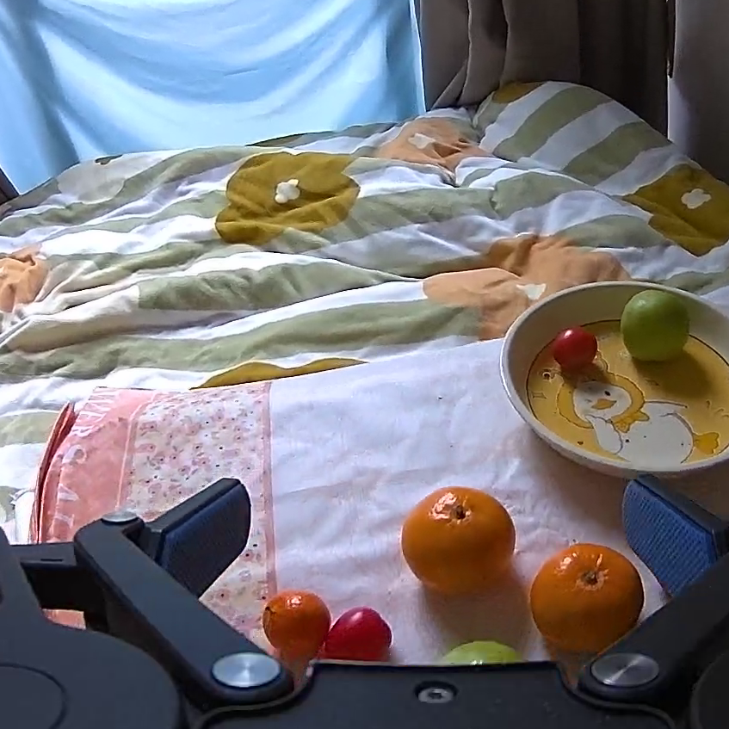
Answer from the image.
Prompt: If an outpainting tool extended the scene outward past the green apple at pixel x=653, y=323, away from the fruit at pixel x=457, y=537, which border would grow, left or right?
Response: right

Prompt: If a gripper meant to grasp the rightmost of the fruit at pixel x=457, y=537 or the green apple in the image slipped onto the other one, which did it end up grasping?
Response: the fruit

